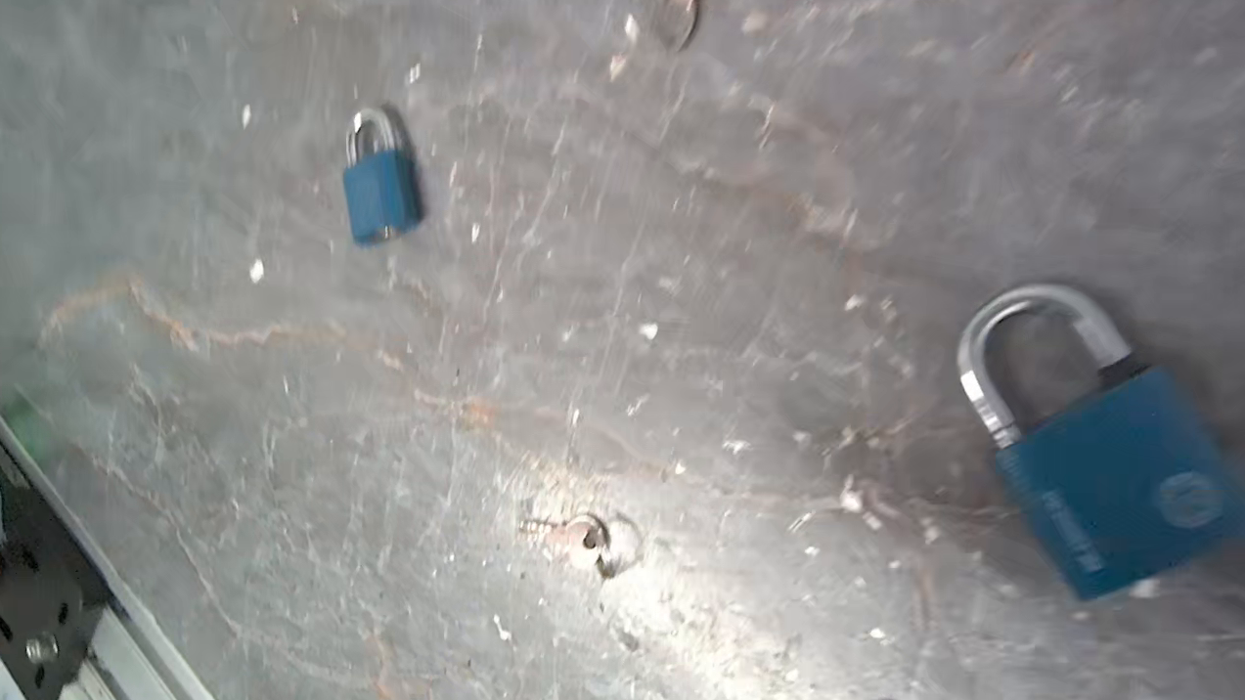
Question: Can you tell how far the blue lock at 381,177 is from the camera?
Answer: The camera is 224 mm from the blue lock at 381,177.

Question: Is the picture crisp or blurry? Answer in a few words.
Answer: Somewhat blurry.

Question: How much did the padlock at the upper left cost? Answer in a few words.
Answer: Can't tell from the photo.

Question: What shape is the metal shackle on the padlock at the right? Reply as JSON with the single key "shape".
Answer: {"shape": "U-shaped"}

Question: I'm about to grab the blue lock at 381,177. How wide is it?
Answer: About 27 mm, judging by the image.

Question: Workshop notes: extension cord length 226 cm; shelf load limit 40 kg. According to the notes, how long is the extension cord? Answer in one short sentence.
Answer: The extension cord is 226 cm long.

